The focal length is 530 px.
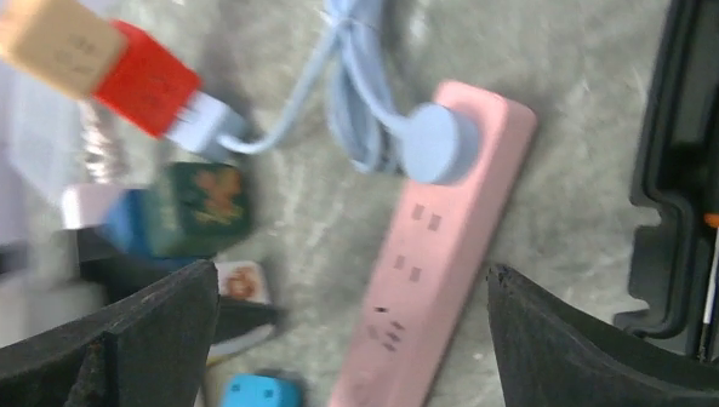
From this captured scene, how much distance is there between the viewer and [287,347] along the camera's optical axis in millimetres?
370

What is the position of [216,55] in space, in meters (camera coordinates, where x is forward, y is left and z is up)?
(0.444, 0.120, 0.125)

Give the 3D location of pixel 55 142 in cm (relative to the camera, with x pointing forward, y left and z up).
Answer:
(61.1, 35.1, 7.0)

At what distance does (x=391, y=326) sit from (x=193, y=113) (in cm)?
23.7

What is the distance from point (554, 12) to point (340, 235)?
0.178 m

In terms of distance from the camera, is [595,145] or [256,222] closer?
[595,145]

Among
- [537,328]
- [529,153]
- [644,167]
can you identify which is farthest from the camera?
[529,153]

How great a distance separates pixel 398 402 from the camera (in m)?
0.268

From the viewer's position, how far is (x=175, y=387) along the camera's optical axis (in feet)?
0.385

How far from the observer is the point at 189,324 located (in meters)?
0.126

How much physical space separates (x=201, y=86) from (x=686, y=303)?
0.398m

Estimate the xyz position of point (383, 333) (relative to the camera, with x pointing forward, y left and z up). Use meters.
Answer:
(0.272, -0.013, -0.067)

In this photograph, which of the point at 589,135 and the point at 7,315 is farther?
the point at 589,135

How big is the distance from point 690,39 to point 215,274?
179mm

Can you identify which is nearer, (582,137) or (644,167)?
(644,167)

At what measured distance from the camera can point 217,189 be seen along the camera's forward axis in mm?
386

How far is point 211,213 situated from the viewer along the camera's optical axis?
1.236ft

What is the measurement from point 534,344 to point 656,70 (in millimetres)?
130

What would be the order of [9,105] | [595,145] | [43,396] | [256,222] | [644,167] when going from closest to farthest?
[43,396] < [644,167] < [595,145] < [256,222] < [9,105]

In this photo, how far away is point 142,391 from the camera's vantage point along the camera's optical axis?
10.2cm

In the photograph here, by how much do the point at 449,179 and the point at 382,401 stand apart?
0.120 metres

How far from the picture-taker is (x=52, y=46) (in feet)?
1.101

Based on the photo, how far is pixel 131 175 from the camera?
0.550 meters
